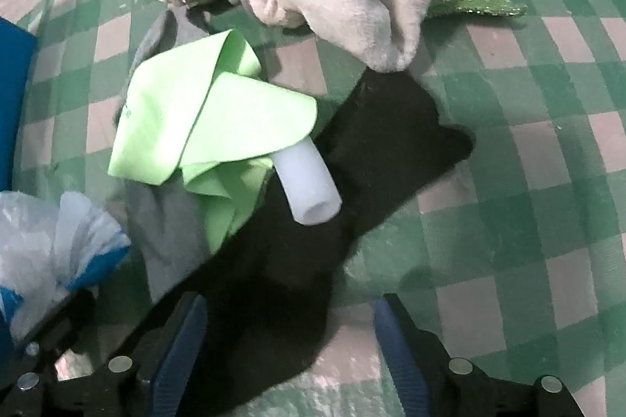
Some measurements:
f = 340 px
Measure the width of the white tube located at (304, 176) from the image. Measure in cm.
1.9 cm.
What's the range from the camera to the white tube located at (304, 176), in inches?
5.1 in.
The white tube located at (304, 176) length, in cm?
3.4 cm.
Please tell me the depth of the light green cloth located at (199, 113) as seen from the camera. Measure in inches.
5.6 in.
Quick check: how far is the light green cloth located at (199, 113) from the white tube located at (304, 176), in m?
0.058 m.
